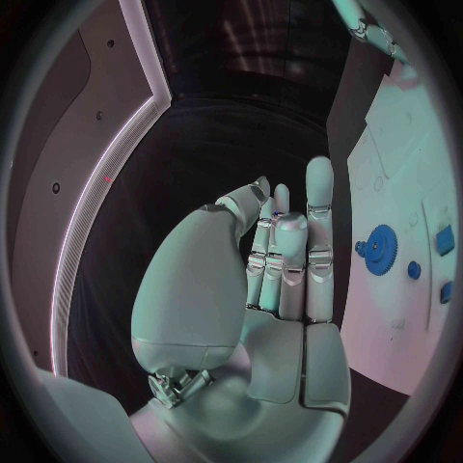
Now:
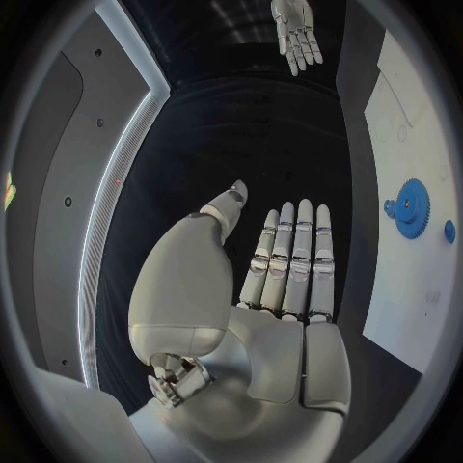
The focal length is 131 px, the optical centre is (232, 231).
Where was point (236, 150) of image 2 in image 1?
[227, 173]
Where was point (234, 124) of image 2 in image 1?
[228, 147]
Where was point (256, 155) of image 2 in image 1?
[245, 180]
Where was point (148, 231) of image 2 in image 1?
[132, 235]
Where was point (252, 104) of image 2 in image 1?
[247, 130]
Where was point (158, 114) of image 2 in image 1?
[156, 120]
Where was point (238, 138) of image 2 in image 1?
[230, 161]
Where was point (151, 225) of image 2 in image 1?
[136, 230]
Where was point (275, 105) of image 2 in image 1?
[268, 135]
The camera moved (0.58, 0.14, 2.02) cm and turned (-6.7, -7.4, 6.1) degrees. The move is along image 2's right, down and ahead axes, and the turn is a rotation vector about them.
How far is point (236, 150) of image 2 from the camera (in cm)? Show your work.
Same point in image 1: (227, 173)
Lens distortion: too large to triangulate
Depth ~ 62.5 cm
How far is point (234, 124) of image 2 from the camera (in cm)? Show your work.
Same point in image 1: (228, 147)
Lens distortion: too large to triangulate
Depth ~ 66.6 cm
